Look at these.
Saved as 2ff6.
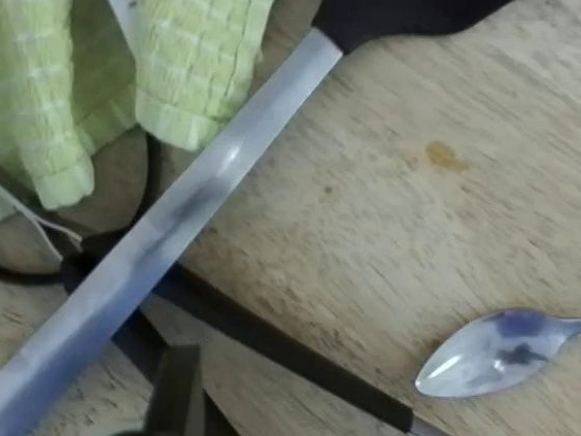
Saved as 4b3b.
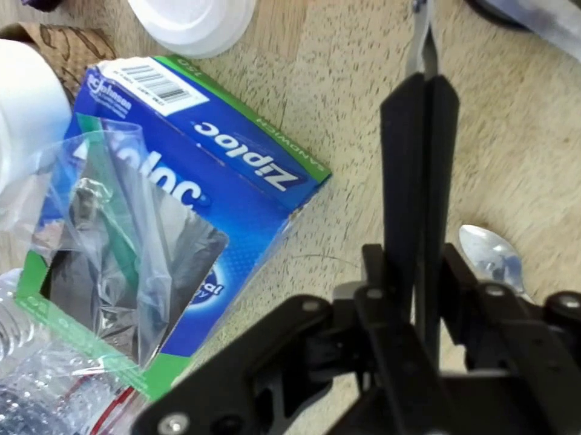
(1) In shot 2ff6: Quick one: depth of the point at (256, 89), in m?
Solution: 0.259 m
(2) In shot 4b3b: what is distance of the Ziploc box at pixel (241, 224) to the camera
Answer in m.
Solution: 0.236 m
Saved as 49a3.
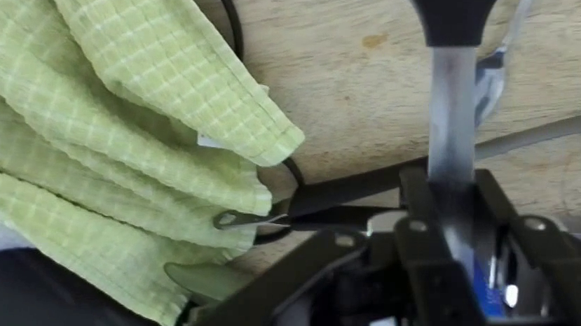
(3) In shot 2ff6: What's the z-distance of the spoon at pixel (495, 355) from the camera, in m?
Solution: 0.252 m
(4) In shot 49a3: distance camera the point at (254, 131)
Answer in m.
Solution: 0.294 m
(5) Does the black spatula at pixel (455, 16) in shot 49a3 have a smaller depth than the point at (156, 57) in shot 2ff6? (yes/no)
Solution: yes
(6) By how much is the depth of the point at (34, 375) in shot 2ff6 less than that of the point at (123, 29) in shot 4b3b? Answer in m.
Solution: 0.068 m
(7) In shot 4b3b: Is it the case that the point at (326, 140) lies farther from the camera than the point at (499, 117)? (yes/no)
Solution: yes
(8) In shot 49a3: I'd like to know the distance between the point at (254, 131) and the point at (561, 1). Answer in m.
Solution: 0.183 m
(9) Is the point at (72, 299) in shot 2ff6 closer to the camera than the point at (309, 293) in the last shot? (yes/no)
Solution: no
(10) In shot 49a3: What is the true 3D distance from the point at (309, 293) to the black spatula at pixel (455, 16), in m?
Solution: 0.085 m
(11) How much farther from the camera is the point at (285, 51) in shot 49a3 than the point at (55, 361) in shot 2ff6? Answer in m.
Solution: 0.068 m
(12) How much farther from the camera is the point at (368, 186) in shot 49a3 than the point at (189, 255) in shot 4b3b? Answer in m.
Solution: 0.065 m
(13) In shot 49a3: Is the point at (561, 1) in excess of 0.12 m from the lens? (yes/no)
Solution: yes
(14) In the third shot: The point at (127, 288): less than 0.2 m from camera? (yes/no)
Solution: no
